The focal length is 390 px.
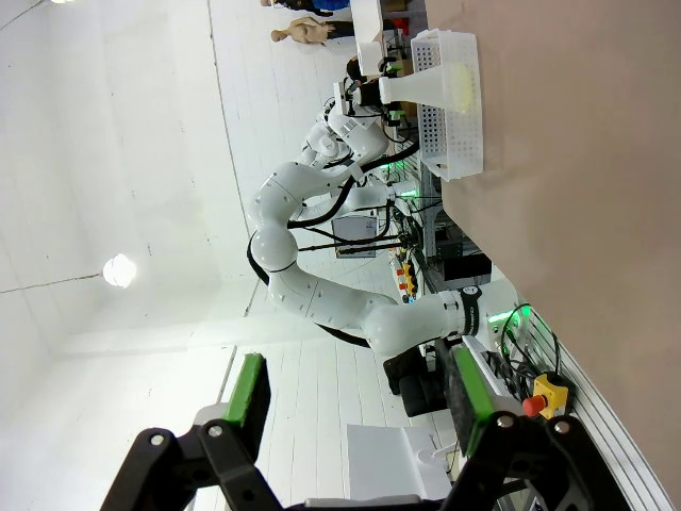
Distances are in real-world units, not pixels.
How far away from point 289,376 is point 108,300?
2848 mm

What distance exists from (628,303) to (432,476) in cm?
102.4

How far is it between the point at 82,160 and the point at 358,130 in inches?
164.41

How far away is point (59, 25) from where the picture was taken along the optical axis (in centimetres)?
291.4

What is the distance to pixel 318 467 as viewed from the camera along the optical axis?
2.208m

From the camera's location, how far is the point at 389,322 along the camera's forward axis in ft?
2.787

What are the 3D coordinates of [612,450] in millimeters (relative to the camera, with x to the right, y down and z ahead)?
(476, 336, 500)

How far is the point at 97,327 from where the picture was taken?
3.689 m

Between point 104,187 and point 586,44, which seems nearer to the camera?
point 586,44

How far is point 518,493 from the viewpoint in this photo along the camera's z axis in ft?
2.572

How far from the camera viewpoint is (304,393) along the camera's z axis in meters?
2.847

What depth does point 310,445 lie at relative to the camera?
93.72 inches

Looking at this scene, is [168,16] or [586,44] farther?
[168,16]

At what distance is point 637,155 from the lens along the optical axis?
28.0cm

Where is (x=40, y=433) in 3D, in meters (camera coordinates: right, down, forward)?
(-2.510, 1.440, 2.241)

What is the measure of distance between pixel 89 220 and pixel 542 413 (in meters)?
4.799

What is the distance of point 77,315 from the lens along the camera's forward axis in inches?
147.72

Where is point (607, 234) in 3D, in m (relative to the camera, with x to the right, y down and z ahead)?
(0.290, -0.028, 0.354)

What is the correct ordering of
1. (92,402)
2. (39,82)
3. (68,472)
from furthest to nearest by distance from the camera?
1. (39,82)
2. (92,402)
3. (68,472)

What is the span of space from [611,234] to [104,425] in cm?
330.7

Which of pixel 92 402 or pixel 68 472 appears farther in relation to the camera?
pixel 92 402

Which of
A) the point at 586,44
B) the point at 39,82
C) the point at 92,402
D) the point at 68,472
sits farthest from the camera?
the point at 39,82

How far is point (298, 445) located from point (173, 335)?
6.282 feet
